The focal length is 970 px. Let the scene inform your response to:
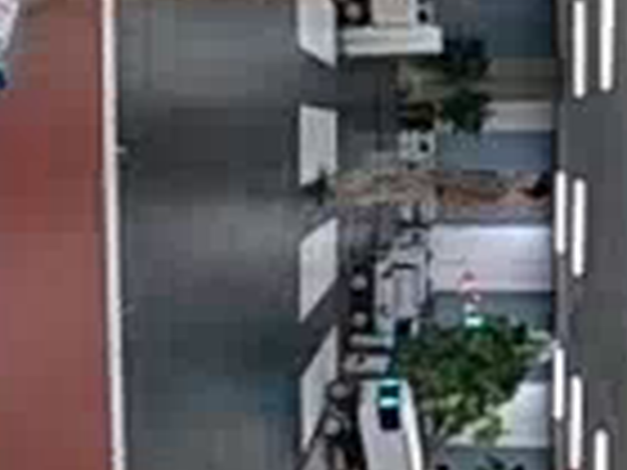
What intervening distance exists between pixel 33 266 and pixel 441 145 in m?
10.074

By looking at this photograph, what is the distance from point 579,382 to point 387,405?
4.322 m

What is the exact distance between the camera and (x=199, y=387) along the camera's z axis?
4138 millimetres

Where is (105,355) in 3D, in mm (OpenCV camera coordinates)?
(-664, 382, 3069)

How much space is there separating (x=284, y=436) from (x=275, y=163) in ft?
5.578

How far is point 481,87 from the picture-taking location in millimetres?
12314

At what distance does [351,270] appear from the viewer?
9636mm

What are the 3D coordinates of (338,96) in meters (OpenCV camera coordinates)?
(0.211, -1.252, 8.707)

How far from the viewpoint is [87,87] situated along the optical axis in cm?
289.7

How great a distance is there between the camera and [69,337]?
278.9cm

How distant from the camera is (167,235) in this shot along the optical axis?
3.700m

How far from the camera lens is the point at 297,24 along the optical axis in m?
6.577

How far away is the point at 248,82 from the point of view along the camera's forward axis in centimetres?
509.2

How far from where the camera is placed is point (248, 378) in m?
5.121

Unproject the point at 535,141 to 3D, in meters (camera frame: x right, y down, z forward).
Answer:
(2.716, -1.170, 12.082)

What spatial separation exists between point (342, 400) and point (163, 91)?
15.489ft
